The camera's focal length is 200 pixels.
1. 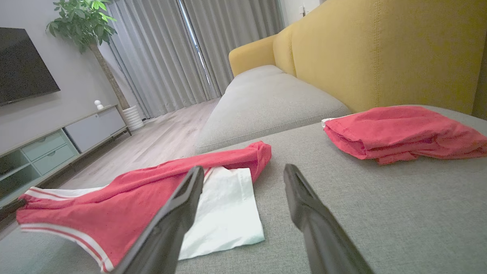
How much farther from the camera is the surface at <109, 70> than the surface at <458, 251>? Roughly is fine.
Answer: by 2908 millimeters
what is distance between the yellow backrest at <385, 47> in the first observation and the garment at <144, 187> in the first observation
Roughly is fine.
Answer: I'd say 630 millimeters.
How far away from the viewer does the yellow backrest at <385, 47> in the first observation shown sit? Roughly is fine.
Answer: Its depth is about 514 millimeters.
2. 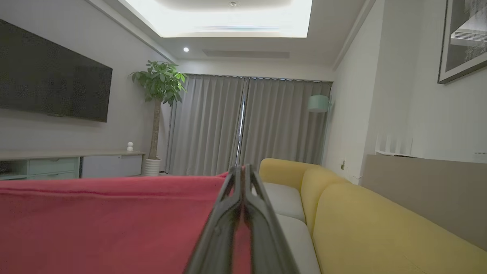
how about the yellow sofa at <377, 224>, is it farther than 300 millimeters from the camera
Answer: yes
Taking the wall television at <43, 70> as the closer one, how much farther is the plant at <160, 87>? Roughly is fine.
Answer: About 1290 millimeters further away.
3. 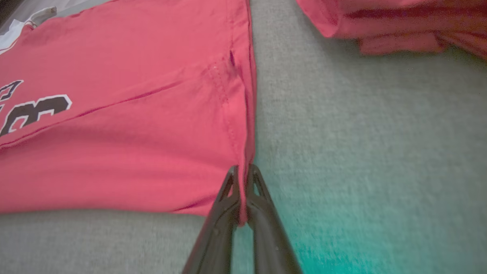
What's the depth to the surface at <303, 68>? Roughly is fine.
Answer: It's 130 millimeters away.
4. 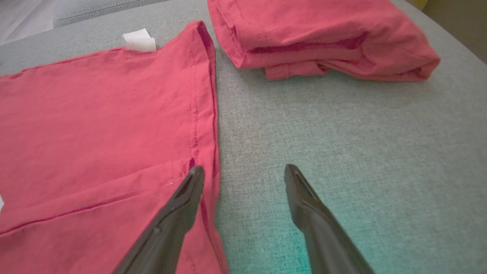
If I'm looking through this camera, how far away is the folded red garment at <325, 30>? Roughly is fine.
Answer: Close to 129 millimeters.
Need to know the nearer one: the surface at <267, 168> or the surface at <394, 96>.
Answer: That would be the surface at <267, 168>.
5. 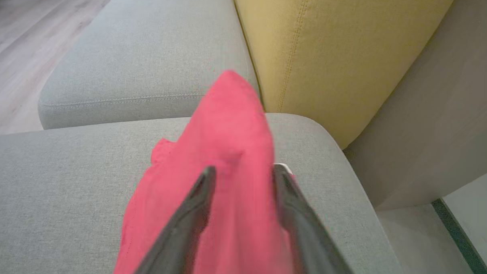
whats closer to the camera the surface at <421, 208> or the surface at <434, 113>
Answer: It looks like the surface at <434, 113> is nearer.
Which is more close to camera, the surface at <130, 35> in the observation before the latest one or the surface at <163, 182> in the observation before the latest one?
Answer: Pretty sure it's the surface at <163, 182> in the observation before the latest one.
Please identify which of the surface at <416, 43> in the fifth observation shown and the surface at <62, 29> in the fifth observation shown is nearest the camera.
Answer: I'd say the surface at <416, 43> in the fifth observation shown.
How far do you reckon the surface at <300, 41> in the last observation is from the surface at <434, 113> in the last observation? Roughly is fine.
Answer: roughly 322 millimeters
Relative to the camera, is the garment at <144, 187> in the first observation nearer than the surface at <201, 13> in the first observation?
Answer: yes
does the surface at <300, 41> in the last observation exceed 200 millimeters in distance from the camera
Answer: yes
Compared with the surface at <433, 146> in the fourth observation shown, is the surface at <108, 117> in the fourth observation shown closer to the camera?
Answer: no
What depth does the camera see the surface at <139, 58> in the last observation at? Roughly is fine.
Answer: The surface at <139, 58> in the last observation sits about 513 millimeters away.
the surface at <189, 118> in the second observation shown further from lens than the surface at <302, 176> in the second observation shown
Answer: yes
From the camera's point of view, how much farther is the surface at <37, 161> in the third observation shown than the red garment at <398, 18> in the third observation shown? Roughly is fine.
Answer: My estimate is 31 millimeters.
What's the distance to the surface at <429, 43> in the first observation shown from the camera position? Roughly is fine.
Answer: It's roughly 491 millimeters from the lens.
